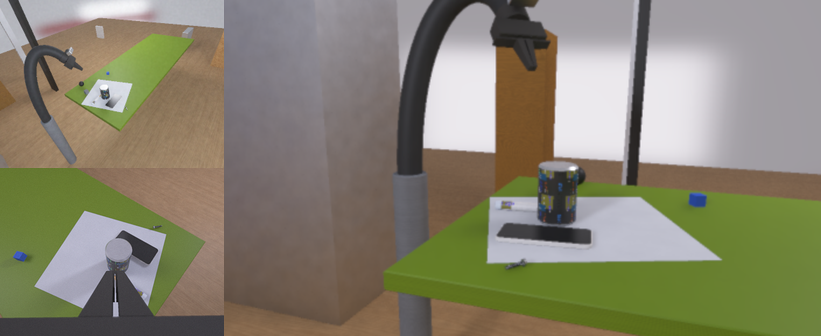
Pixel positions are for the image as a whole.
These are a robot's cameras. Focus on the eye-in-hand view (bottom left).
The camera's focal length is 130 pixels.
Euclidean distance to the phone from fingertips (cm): 35.0
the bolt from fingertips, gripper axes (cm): right 16.3, up 2.4 and forward 40.0
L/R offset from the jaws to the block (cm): left 32.1
